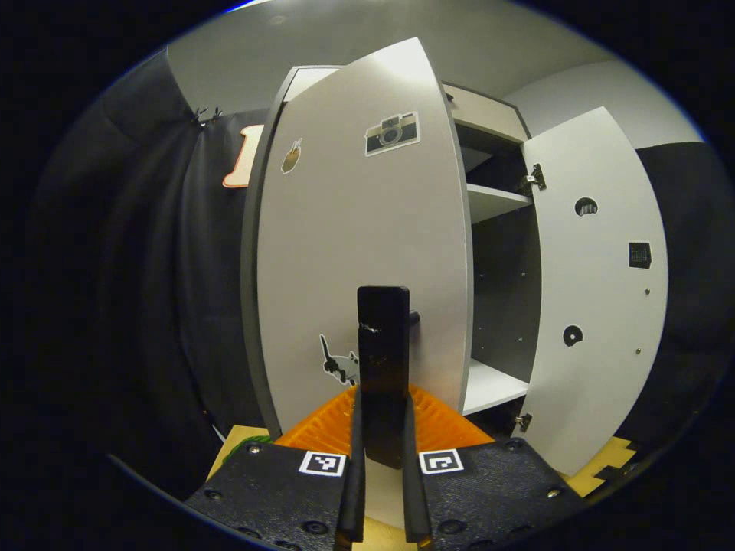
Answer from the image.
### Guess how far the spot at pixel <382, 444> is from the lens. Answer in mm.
114 millimetres

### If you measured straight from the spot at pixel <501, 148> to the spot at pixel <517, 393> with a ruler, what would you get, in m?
0.597 metres

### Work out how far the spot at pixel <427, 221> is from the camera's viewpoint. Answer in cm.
14.5 centimetres

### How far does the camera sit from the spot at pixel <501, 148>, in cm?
41.1 centimetres

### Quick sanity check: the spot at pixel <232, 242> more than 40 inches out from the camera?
no

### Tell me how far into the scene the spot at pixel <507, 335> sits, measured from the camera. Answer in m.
0.484 metres

